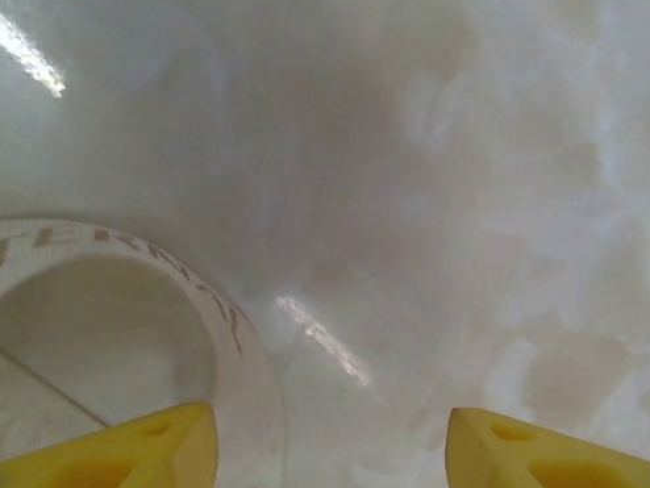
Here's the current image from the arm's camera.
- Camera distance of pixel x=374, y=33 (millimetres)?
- Around 100 mm.
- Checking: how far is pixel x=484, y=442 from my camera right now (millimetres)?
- It's 75 mm away.
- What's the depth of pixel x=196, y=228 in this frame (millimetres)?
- 103 mm or so.
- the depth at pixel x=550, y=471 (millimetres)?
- It's 71 mm away.
